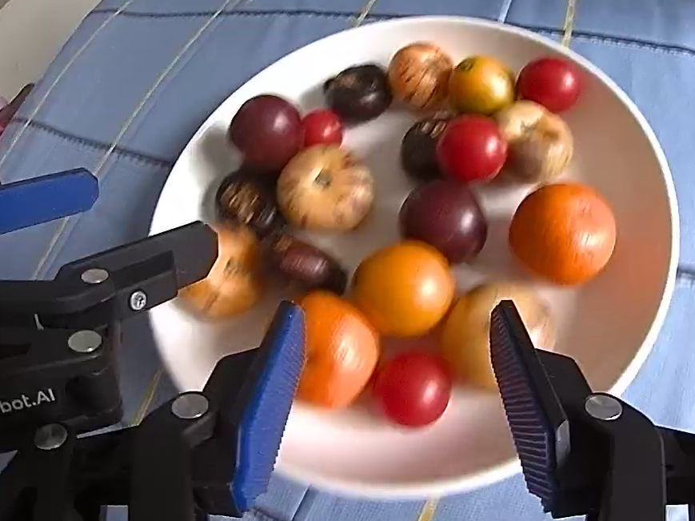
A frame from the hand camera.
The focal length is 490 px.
Q: How wide does the hand have to open to take the tan fruit at pixel (323, 186)?
A) 5 centimetres
B) 10 centimetres
A: A
Q: Give an estimate of the distance between the tan fruit at pixel (323, 186) and the red tomato at pixel (412, 385).
A) 10 centimetres
B) 20 centimetres
A: A
